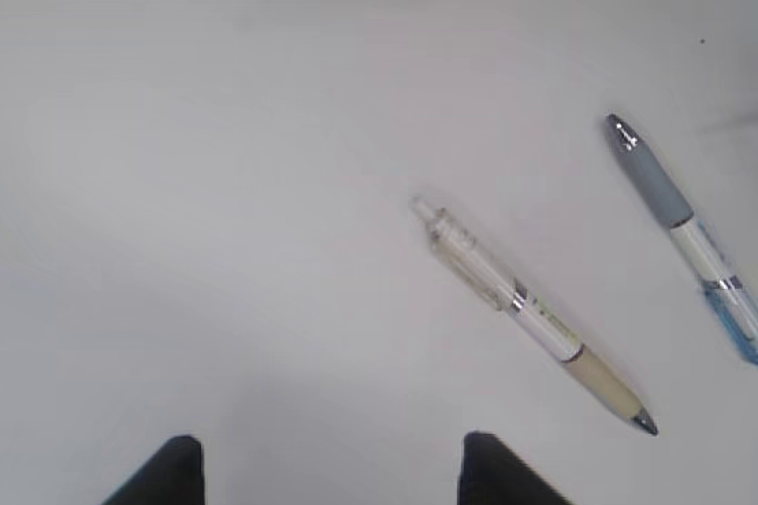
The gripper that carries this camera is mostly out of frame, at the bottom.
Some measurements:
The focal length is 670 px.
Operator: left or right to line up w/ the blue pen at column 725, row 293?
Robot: Right
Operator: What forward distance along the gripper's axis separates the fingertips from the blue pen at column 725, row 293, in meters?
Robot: 0.184m
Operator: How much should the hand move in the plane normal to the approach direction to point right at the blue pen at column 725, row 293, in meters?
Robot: Right 0.176m, then down 0.031m
